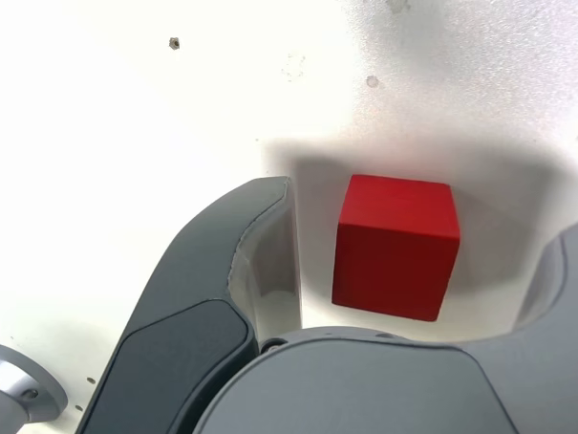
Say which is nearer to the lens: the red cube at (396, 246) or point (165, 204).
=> The red cube at (396, 246).
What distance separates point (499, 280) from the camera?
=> Roughly 170 millimetres.
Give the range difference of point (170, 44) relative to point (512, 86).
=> Roughly 23 millimetres.
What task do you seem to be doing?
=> Picking up or placing a block
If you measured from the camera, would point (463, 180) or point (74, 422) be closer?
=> Point (463, 180).
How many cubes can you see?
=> There is one cube.
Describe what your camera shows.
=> A plain red cube sits on a white, slightly marked surface between the grey fingers of a gripper, with part of a rounded silvery object at the lower left edge.
